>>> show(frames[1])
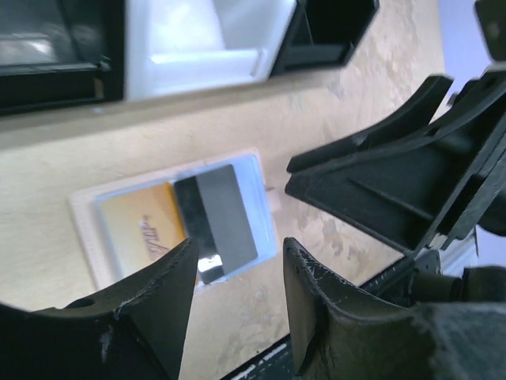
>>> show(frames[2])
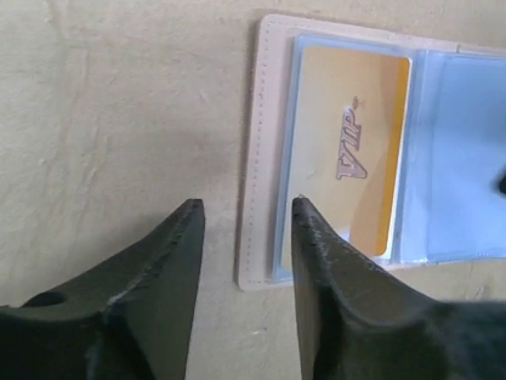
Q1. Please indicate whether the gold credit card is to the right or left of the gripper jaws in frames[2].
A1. right

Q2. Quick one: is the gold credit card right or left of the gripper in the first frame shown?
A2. left

